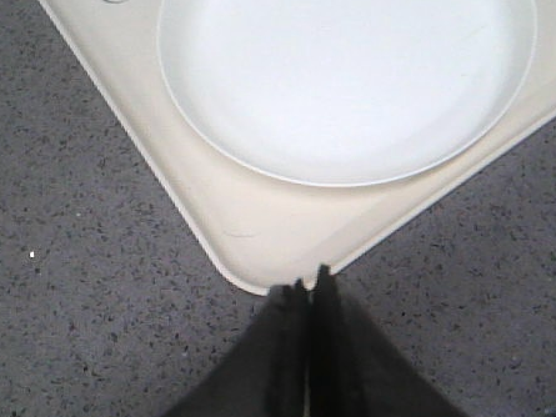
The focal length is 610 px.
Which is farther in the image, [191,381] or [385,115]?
[385,115]

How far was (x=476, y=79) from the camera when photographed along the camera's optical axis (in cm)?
29.5

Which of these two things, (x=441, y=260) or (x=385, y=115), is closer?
(x=441, y=260)

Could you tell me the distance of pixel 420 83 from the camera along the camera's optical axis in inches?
11.76

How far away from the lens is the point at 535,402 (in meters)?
0.240

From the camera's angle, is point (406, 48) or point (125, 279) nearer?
point (125, 279)

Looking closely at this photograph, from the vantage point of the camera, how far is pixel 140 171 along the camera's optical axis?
0.997ft

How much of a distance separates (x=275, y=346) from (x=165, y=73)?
228mm

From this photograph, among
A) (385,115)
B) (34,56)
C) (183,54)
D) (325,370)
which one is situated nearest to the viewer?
(325,370)

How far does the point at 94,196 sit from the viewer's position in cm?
30.2

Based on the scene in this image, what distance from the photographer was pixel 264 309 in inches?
4.31

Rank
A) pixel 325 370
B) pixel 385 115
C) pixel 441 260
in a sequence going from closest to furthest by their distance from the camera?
pixel 325 370 → pixel 441 260 → pixel 385 115

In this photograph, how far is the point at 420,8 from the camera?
315 millimetres

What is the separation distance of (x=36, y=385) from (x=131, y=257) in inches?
2.55

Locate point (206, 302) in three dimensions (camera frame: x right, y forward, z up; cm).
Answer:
(-3.1, 27.4, -4.2)

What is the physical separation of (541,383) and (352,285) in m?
0.084

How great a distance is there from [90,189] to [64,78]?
70 millimetres

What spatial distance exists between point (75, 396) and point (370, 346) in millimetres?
208

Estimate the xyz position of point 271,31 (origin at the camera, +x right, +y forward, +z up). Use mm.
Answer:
(-3, 322, 94)

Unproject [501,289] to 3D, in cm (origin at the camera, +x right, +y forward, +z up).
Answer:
(9.5, 25.8, -3.4)

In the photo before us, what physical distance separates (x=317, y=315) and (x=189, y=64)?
0.753ft

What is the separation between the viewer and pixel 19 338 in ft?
0.915

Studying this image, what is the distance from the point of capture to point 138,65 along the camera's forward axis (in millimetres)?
326
